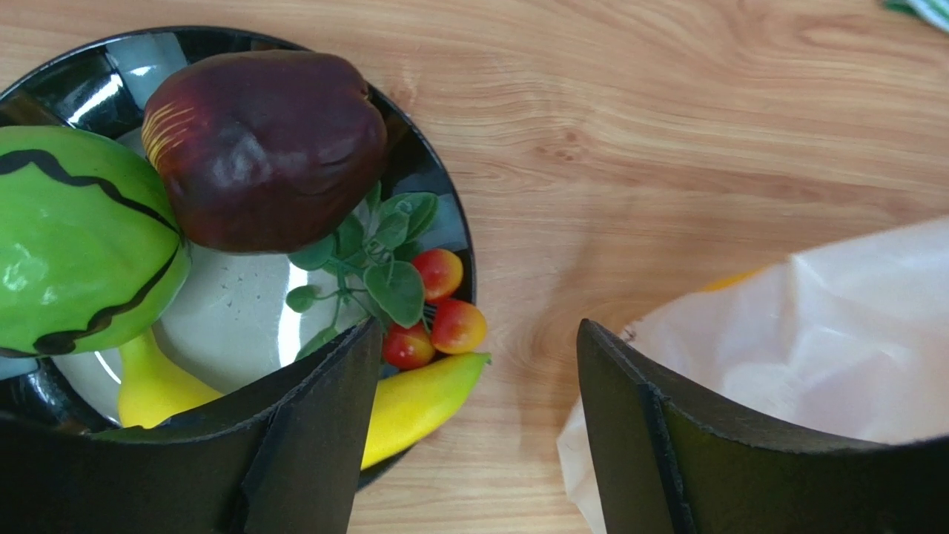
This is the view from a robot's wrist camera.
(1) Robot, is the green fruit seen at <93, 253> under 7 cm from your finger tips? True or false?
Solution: False.
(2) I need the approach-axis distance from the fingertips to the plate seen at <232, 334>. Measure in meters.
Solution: 0.041
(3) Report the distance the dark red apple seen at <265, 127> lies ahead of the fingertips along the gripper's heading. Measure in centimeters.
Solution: 5.2
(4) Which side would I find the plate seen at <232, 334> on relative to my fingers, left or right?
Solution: left
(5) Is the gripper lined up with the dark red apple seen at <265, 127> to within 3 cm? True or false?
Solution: False.
